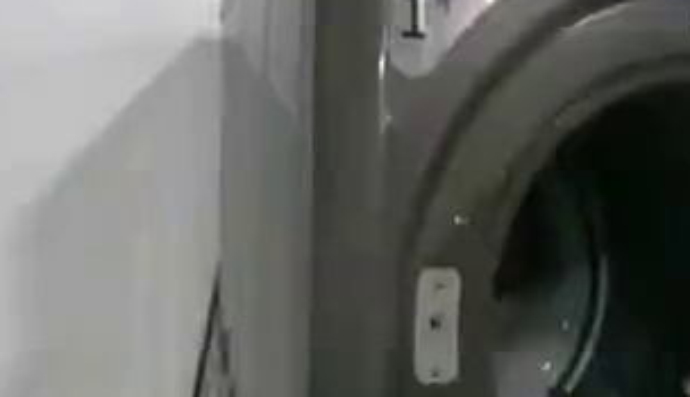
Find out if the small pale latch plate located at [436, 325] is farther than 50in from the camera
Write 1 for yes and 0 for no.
0
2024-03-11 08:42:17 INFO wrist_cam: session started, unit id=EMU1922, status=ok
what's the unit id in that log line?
EMU1922
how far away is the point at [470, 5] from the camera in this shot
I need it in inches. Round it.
23
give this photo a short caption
close-up of a grey front-loading machine by a pale wall
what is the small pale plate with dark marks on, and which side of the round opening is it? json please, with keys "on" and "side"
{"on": "front of the grey machine", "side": "left"}
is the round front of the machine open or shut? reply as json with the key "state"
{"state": "open"}
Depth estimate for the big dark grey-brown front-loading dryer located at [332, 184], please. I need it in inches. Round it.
22
